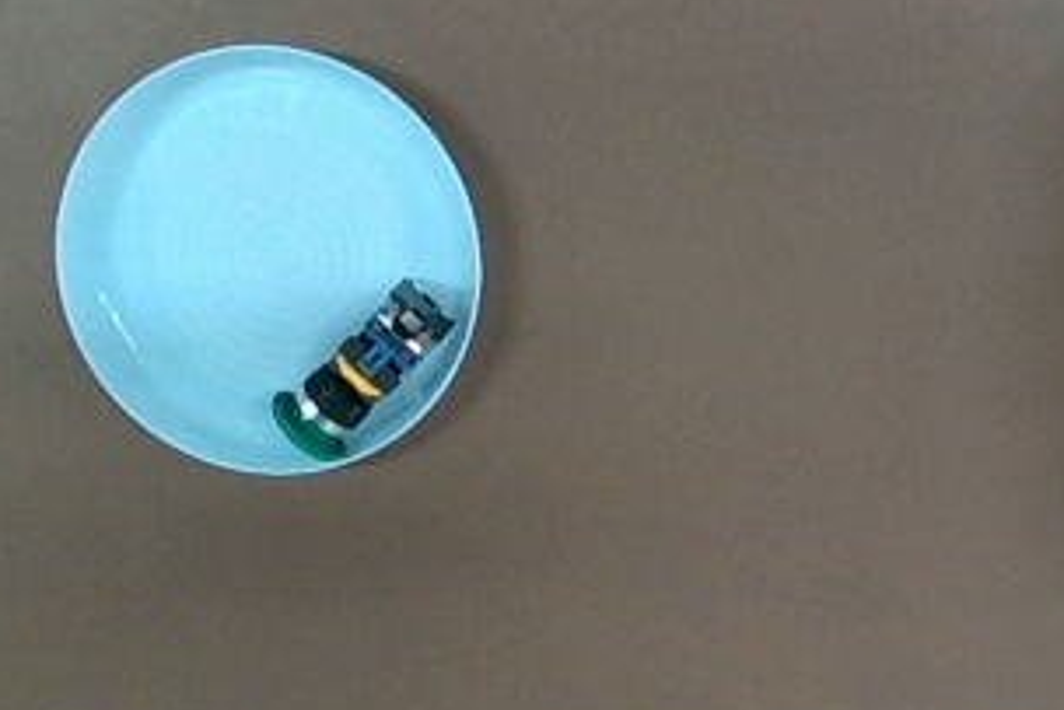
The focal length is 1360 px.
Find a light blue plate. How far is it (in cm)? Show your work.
Location: (253, 190)
Opposite edges: (269, 47), (269, 473)
Size in the image = 473 - 47 = 426 px
True size ≈ 18.5 cm
Distance from the camera = focal length * true size / size in the image = 1360 * 18.5 / 426 = 59.1 cm
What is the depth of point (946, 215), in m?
0.572
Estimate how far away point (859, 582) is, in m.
0.599
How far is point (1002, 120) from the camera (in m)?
0.565
